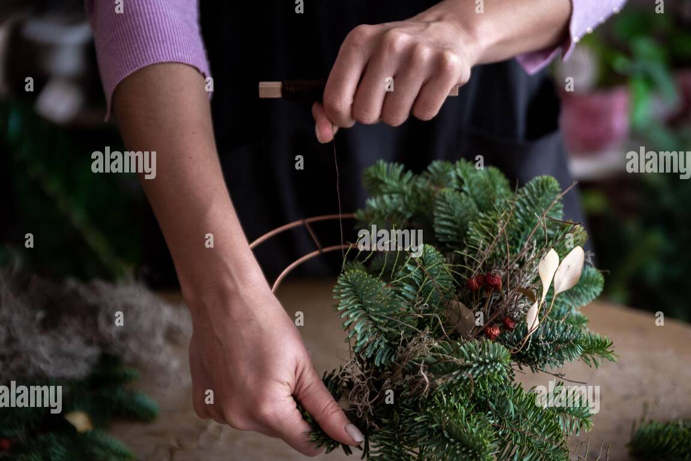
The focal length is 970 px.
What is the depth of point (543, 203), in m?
0.788
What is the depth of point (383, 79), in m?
0.716
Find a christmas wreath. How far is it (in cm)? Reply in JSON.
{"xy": [461, 327], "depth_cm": 73.2}
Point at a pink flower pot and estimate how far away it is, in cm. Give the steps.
Location: (595, 119)
Edges: (564, 134), (628, 104)
Size in the image = √((628 − 564)² + (134 − 104)²) = 71 px
Actual size ≈ 12.8 cm
Depth = focal length × actual size ÷ size in the image = 970 × 12.8 ÷ 71 = 174.9 cm
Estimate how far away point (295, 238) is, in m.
1.069
